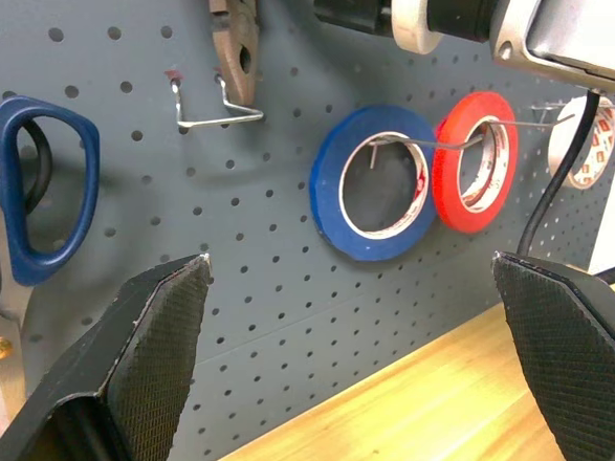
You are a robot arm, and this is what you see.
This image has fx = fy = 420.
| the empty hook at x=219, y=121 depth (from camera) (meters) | 0.23 |
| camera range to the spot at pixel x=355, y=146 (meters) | 0.28 |
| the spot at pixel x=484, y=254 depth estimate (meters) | 0.43 |
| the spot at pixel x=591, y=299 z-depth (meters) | 0.07 |
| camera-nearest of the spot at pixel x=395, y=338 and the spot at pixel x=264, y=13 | spot at pixel x=264, y=13 |
